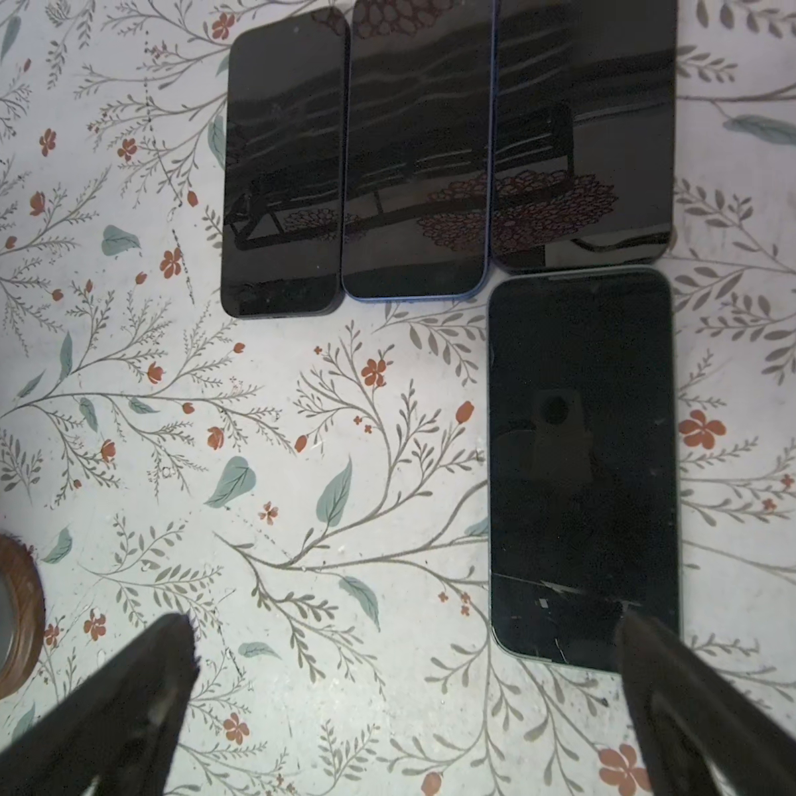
(1) What lateral correction lines the TCP up with the dark glossy-screened phone seen at (582, 147)?
Options: 7.3 cm right | 7.3 cm left
Solution: 7.3 cm right
(2) How far should the end effector advance along its axis to be level with the dark glossy-screened phone seen at (582, 147)?
Options: 15.1 cm | 26.0 cm
Solution: 15.1 cm
